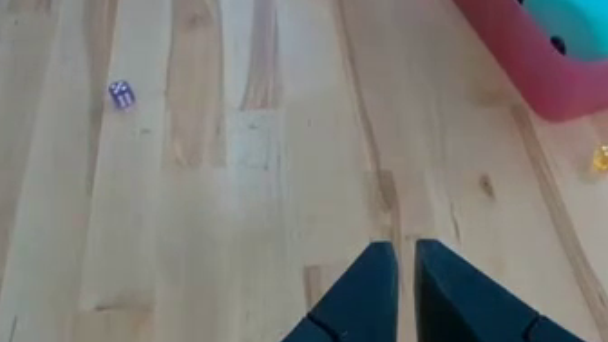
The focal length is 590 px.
How distant is the spot at (527, 105) from the spot at (71, 85), in cm? Leave out the unit. 34.0
Let me know the depth of the spot at (527, 105). In cm, please. Leave out the unit. 42.7
Work out how far the spot at (294, 281) is from the spot at (147, 285). In cm, please. Leave out the unit. 8.6
